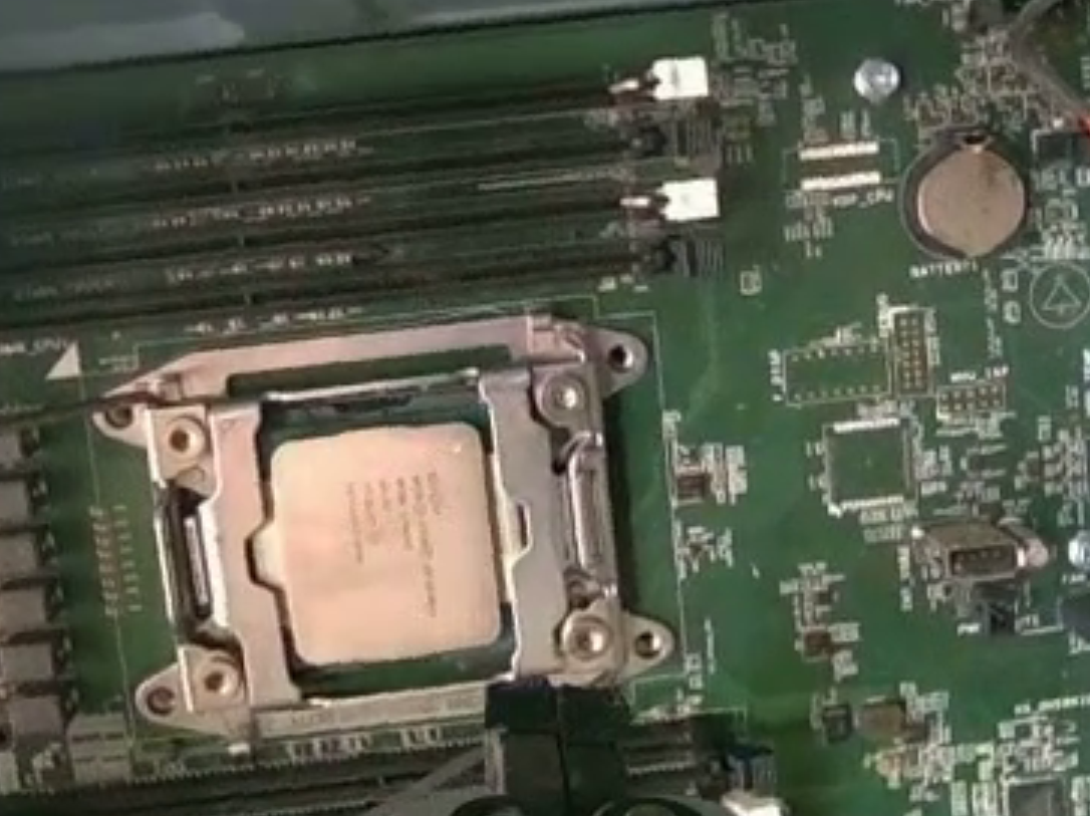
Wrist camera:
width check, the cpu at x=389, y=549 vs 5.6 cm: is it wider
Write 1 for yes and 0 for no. 0
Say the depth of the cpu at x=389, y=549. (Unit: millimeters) About 220 mm.
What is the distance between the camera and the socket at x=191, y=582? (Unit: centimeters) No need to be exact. About 22 cm.
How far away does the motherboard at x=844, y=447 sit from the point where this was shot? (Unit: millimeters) About 230 mm.
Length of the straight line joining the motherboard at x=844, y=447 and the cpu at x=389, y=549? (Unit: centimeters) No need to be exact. About 9 cm.
